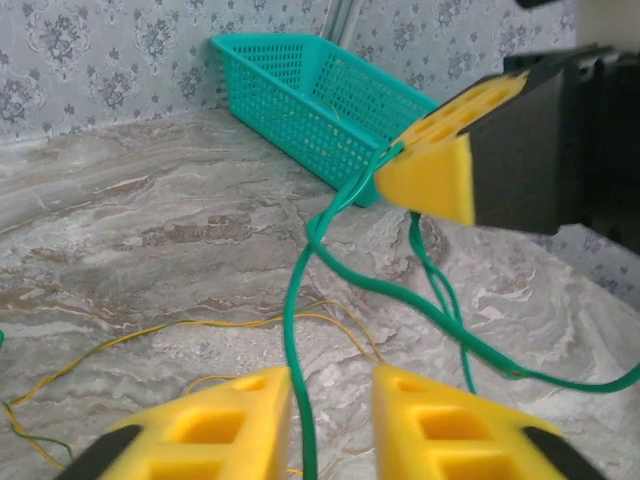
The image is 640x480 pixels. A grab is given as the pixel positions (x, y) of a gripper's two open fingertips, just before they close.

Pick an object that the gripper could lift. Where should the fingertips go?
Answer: [[315, 333], [380, 308]]

